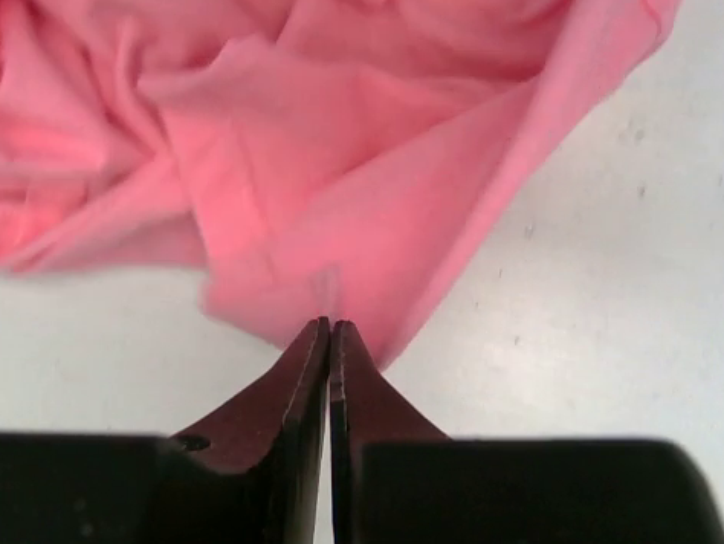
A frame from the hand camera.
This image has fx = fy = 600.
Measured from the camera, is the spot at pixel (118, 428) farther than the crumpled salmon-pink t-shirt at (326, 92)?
yes
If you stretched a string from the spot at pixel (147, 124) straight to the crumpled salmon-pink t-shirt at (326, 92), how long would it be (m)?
approximately 0.070m
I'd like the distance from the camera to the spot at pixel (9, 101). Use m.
approximately 0.224m
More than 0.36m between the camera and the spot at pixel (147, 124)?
no
